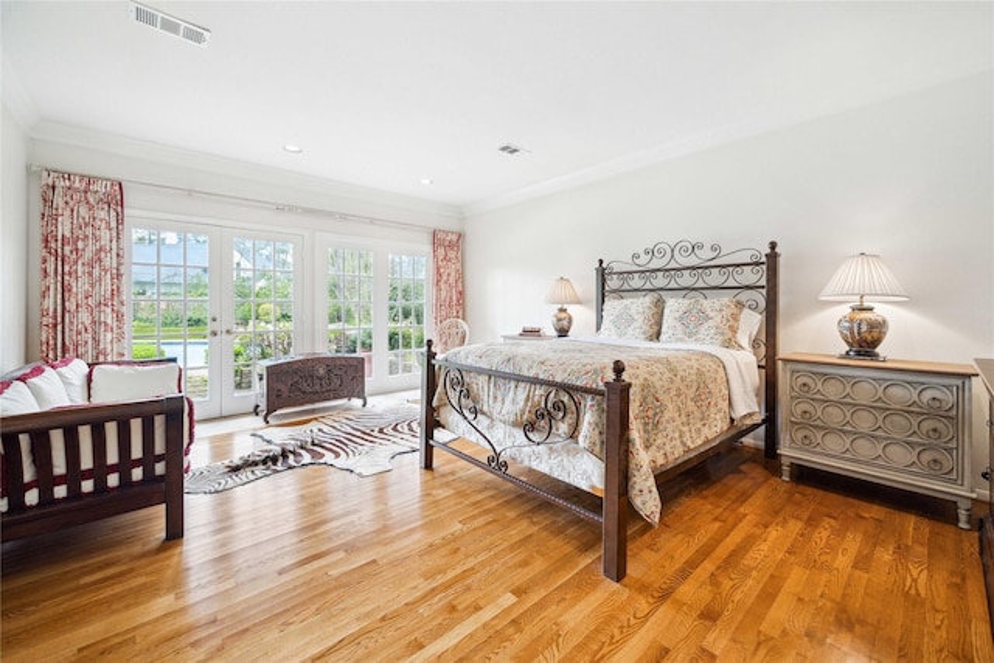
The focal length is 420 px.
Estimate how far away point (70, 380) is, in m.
2.637
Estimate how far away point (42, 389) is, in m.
2.217
